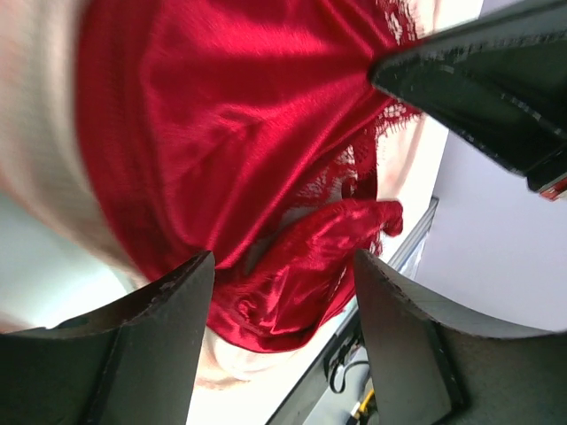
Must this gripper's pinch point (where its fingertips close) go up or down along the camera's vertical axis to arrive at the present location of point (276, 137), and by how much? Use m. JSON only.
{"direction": "up", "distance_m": 0.050}

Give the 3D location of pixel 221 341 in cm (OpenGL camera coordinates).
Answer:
(-3.9, -7.6, -19.8)

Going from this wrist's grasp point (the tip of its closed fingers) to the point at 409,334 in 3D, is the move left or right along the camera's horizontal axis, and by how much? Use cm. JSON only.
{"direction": "right", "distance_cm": 3.1}

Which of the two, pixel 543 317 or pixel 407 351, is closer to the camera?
pixel 407 351

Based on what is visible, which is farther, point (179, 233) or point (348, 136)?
point (348, 136)

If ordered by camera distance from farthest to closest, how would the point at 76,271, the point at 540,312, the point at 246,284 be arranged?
1. the point at 540,312
2. the point at 246,284
3. the point at 76,271

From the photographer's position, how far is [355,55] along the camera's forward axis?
155 millimetres

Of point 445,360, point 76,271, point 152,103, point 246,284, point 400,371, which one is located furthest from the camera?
point 246,284

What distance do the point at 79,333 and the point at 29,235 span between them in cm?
7.4

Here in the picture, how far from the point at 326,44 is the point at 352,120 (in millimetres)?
46

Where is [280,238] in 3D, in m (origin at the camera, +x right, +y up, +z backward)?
(-0.005, -0.016, -0.193)

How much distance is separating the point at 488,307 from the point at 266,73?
79.5 centimetres

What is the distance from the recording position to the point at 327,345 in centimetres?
45.8

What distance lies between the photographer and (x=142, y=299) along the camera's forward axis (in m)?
0.089

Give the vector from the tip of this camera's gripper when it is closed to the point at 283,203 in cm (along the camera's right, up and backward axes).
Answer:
(-0.1, 2.1, -3.6)

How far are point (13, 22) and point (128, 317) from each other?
70mm

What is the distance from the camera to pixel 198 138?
12.8 cm

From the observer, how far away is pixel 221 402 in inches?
10.74

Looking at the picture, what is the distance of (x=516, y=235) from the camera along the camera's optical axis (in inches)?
24.92

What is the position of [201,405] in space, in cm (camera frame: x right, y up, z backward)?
(-6.4, -14.4, -24.8)

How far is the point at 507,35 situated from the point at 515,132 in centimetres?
4.2

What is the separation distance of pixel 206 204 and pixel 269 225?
0.049m

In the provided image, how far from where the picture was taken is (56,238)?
12.1 cm

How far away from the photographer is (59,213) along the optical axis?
4.39 inches

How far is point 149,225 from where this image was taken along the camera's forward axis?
0.131m

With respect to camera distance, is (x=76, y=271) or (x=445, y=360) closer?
(x=445, y=360)

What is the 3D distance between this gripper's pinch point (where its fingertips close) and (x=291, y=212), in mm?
52
